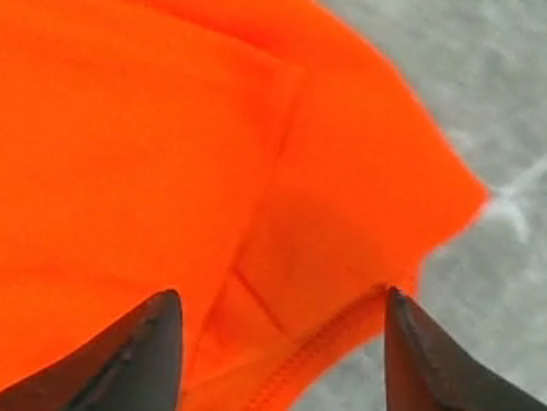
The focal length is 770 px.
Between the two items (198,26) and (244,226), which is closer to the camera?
(198,26)

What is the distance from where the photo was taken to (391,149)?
0.736 ft

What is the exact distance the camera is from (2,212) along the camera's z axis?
0.660ft

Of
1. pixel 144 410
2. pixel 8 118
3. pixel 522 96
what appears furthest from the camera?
pixel 522 96

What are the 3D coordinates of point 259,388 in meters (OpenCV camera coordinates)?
(-0.004, 0.060, 0.251)

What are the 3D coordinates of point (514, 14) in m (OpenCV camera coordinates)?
(0.078, -0.062, 0.247)

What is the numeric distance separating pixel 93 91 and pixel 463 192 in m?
0.11

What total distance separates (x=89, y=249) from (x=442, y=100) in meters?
0.12

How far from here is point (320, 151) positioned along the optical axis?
0.727 ft

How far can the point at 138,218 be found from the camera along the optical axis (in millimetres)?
214

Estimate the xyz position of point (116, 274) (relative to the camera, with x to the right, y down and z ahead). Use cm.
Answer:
(-4.4, 1.9, 21.7)

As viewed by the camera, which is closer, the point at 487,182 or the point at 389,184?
the point at 389,184

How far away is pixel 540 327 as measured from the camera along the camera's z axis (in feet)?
0.95

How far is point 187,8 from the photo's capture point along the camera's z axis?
201mm

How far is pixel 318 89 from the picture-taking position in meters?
0.21

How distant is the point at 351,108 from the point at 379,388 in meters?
0.11

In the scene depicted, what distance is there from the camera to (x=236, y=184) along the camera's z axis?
220 millimetres

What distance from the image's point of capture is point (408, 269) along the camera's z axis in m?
0.24

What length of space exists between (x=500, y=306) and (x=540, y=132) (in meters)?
0.07

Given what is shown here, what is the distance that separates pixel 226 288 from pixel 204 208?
0.090 feet

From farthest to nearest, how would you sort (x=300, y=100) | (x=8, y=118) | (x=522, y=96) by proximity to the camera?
(x=522, y=96)
(x=300, y=100)
(x=8, y=118)
